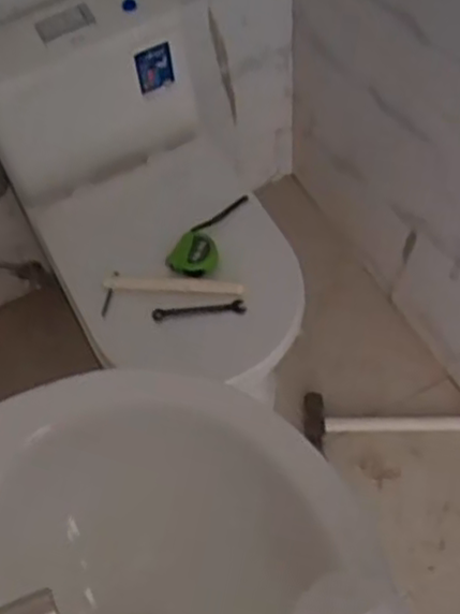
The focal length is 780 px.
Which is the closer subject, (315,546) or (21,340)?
(315,546)

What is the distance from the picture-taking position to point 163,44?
1332mm

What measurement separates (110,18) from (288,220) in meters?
0.83

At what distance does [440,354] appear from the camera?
1645 millimetres

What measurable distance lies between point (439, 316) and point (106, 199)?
70.3cm

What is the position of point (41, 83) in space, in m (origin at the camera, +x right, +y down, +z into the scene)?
(-0.317, -0.375, 1.293)

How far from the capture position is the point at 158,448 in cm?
62.1

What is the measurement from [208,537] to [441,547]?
0.97m

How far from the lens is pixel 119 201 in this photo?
1.40 metres

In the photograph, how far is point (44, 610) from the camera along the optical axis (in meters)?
0.43

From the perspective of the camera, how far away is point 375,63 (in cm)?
136.1

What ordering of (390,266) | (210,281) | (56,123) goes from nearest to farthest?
(210,281) → (56,123) → (390,266)

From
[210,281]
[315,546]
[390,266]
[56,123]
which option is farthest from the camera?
[390,266]

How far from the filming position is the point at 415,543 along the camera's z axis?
1.50m

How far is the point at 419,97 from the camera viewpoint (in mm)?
1313

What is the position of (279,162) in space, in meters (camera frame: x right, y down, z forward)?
(0.118, -0.351, 1.896)

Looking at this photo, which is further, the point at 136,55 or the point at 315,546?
the point at 136,55

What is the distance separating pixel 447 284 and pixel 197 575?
1.02 metres

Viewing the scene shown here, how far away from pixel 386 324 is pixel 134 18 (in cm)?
87.0

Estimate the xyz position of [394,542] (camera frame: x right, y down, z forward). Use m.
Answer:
(0.316, 0.456, 1.515)

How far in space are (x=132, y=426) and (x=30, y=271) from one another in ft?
4.11

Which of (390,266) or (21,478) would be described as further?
(390,266)

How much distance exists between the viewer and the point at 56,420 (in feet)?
2.06
